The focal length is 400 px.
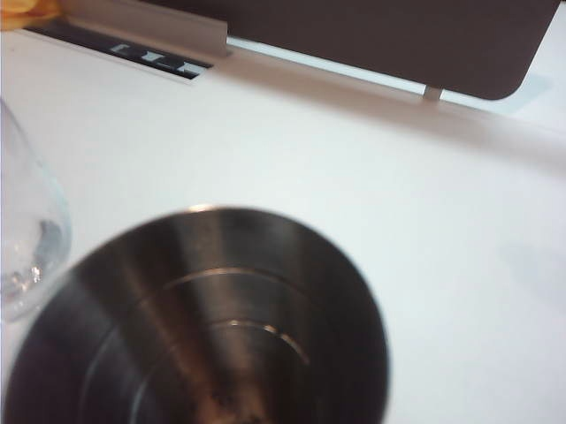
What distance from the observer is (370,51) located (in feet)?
1.865

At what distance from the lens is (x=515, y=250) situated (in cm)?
36.9

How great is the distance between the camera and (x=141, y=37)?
68.9 cm

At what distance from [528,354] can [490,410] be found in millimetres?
59

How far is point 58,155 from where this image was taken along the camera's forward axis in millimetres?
436

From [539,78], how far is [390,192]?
1.451ft

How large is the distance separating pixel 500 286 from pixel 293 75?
424 mm

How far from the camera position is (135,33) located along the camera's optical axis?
0.691 metres

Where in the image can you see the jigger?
(204, 328)

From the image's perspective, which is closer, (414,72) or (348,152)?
(348,152)

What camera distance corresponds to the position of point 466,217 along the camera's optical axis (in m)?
0.399

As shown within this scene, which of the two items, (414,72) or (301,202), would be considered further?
(414,72)

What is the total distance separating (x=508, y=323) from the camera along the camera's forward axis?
1.019 feet

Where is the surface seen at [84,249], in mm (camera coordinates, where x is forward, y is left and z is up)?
(341, 172, -33)

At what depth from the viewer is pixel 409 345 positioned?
0.291 meters

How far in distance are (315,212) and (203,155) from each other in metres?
0.148

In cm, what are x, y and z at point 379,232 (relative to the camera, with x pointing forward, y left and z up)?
(37.6, -8.6, -2.1)

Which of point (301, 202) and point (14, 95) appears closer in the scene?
point (301, 202)
